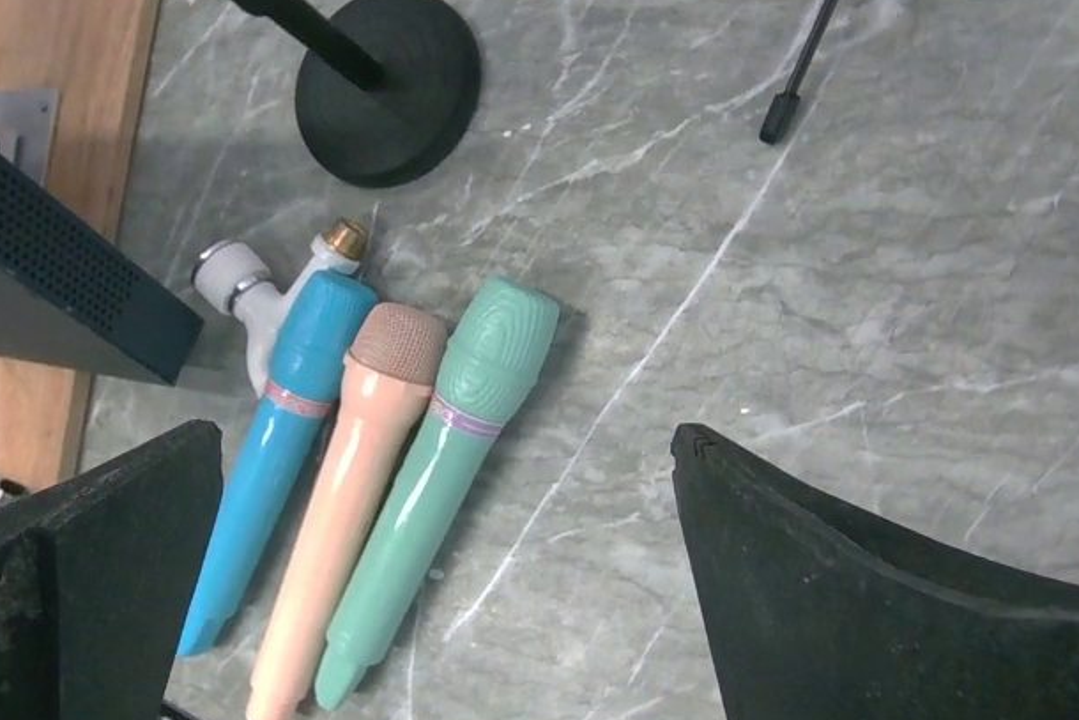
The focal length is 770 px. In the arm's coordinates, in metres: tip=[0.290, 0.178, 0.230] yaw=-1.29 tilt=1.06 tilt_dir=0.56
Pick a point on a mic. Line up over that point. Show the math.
Mic: at (506, 326)
Going straight down, the gripper lands at: (678, 436)
Gap right in the image ≈ -0.066 m
Gap up in the image ≈ 0.049 m
Image right, in the arm's axes = (cos(yaw), sin(yaw)) = (cos(-1.29), sin(-1.29)) = (0.277, -0.961)
Image up, in the arm's axes = (-sin(yaw), cos(yaw)) = (0.961, 0.277)
Move = gap right × image right + gap up × image up = -0.066 × (0.277, -0.961) + 0.049 × (0.961, 0.277) = (0.029, 0.077) m
Target = tip + move = (0.290, 0.178) + (0.029, 0.077) = (0.319, 0.255) m
Length of the move = √(0.029² + 0.077²) = 0.082 m
Lined up already (within 0.02 m)? 0.082 ≥ 0.02, so no
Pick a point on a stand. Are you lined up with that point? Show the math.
Stand: at (388, 78)
Going straight down, the gripper lands at: (678, 436)
Gap right in the image ≈ -0.141 m
Gap up in the image ≈ 0.189 m
Image right, in the arm's axes = (cos(yaw), sin(yaw)) = (cos(-1.29), sin(-1.29)) = (0.277, -0.961)
Image up, in the arm's axes = (-sin(yaw), cos(yaw)) = (0.961, 0.277)
Move = gap right × image right + gap up × image up = -0.141 × (0.277, -0.961) + 0.189 × (0.961, 0.277) = (0.143, 0.188) m
Target = tip + move = (0.290, 0.178) + (0.143, 0.188) = (0.433, 0.366) m
Length of the move = √(0.143² + 0.188²) = 0.236 m
Lined up (within 0.02 m)? 0.236 ≥ 0.02, so no
